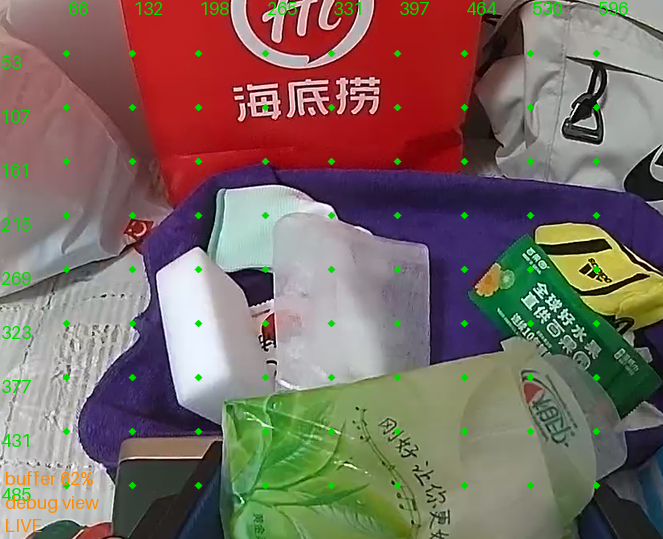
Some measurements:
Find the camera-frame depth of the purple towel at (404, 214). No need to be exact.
35 centimeters
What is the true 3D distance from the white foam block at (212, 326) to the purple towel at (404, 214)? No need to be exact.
18 centimeters
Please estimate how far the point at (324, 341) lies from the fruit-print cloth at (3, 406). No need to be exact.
22 centimeters
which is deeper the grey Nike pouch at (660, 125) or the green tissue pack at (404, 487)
the grey Nike pouch
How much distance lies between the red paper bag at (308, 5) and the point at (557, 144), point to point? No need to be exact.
21 centimeters
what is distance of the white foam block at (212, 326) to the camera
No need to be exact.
22 centimeters
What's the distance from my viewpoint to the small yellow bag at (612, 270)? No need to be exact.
28 centimeters
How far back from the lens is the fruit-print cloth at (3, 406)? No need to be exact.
26 centimeters
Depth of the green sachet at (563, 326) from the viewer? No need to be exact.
25 centimeters
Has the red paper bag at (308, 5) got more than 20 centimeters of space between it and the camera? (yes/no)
yes
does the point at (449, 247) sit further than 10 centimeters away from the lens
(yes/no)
yes
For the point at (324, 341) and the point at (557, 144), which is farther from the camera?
the point at (557, 144)
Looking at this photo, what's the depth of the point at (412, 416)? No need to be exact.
10 centimeters
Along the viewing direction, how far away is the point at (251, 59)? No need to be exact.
29 centimeters
